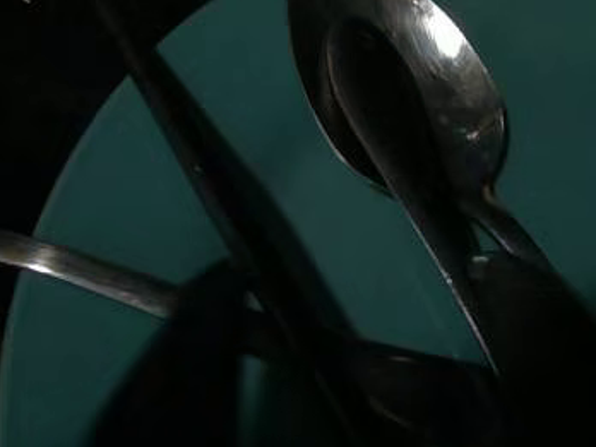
- Need depth of point (x=297, y=432) from the camera. A rough figure will do. Tell me briefly.
- Point (x=297, y=432) is at a depth of 11 centimetres.
- Need depth of the spoon @ (x=403, y=71) from the camera. A rough figure will do. Tell me briefly.
- The spoon @ (x=403, y=71) is at a depth of 14 centimetres.
- Need depth of point (x=324, y=211) from the camera. A rough figure will do. Tell me briefly.
- Point (x=324, y=211) is at a depth of 13 centimetres.
- Need depth of point (x=201, y=84) from the camera. A rough figure will do. Tell me briefly.
- Point (x=201, y=84) is at a depth of 14 centimetres.
- Need depth of point (x=471, y=158) from the camera. A rough figure will do. Tell me briefly.
- Point (x=471, y=158) is at a depth of 13 centimetres.
